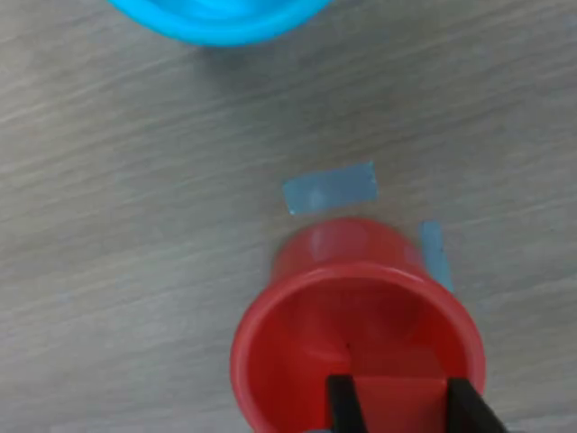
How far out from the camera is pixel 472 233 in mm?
264

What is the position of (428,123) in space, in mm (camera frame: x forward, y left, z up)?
(247, -63, 42)

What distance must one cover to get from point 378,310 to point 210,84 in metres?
0.135

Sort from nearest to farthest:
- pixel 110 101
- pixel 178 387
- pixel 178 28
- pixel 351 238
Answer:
pixel 178 28 → pixel 351 238 → pixel 110 101 → pixel 178 387

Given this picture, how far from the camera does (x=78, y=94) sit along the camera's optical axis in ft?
0.826

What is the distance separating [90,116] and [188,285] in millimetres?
95

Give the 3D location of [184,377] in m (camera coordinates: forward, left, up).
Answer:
(0.303, 0.056, -0.087)

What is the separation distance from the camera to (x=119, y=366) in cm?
30.3

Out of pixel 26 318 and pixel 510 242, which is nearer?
pixel 510 242

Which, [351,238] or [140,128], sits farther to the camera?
[140,128]

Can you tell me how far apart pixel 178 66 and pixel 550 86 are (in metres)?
0.161

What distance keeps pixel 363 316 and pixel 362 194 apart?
0.062m

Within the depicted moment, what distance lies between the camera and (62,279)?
0.286 m

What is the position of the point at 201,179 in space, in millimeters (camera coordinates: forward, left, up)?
(263, 41, 18)

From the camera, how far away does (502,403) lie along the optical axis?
0.972 ft

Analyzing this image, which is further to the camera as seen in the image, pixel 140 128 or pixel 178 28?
pixel 140 128

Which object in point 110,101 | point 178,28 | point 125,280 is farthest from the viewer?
point 125,280

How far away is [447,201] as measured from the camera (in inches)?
10.19

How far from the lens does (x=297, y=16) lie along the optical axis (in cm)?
16.6

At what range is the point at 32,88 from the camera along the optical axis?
252 millimetres

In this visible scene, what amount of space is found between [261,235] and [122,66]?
10.0 cm

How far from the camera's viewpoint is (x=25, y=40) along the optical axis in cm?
24.5

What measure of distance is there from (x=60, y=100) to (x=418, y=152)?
0.165m
